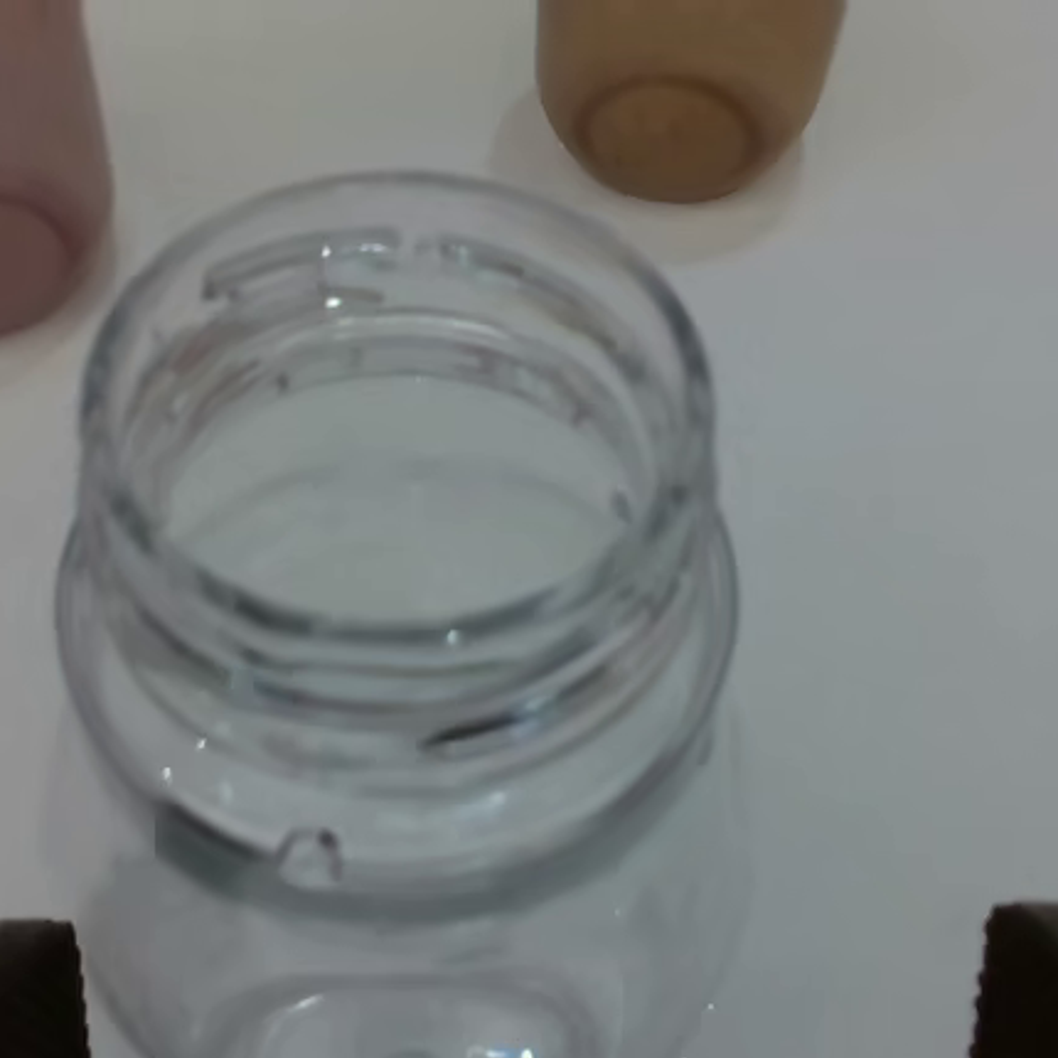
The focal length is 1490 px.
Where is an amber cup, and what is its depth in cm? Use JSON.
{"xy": [680, 87], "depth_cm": 31.4}
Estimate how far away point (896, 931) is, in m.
0.241
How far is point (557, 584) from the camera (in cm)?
27.1
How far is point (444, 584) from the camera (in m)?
0.272
